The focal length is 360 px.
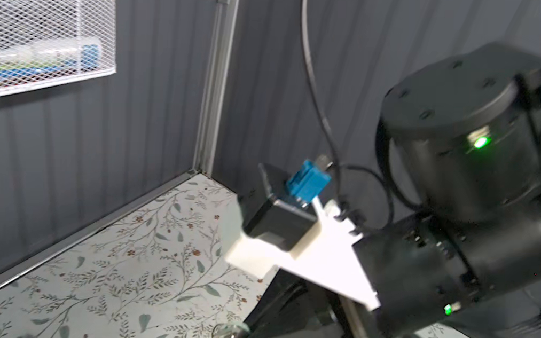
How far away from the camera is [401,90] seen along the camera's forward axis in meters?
0.22

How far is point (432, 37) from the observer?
25.08 inches

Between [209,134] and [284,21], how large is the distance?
1.096ft

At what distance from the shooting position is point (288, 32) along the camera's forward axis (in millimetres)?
751

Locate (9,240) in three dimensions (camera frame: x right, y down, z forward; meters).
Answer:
(-0.451, 0.115, 0.562)

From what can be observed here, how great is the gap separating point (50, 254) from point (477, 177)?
26.38 inches

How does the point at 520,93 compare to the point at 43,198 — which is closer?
the point at 520,93

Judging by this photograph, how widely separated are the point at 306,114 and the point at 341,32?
0.17 m

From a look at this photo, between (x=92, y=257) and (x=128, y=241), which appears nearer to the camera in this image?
(x=92, y=257)

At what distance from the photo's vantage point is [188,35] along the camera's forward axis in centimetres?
73.8

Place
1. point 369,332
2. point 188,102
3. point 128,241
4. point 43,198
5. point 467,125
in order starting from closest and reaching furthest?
point 467,125 < point 369,332 < point 43,198 < point 128,241 < point 188,102

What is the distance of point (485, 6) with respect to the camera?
591 mm

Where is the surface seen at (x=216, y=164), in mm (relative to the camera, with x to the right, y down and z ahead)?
(-155, -12, 979)

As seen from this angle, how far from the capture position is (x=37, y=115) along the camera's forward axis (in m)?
0.51

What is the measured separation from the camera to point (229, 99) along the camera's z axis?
34.65 inches

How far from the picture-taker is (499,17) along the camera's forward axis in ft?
1.94

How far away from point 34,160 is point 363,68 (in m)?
0.61

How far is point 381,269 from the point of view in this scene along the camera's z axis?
228 mm

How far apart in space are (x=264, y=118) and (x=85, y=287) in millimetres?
502

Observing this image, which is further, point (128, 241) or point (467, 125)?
point (128, 241)

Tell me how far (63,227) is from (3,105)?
27.7cm

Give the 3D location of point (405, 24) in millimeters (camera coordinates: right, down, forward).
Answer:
(223, -233, 648)

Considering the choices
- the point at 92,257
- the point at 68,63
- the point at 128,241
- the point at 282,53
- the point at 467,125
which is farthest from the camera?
the point at 282,53
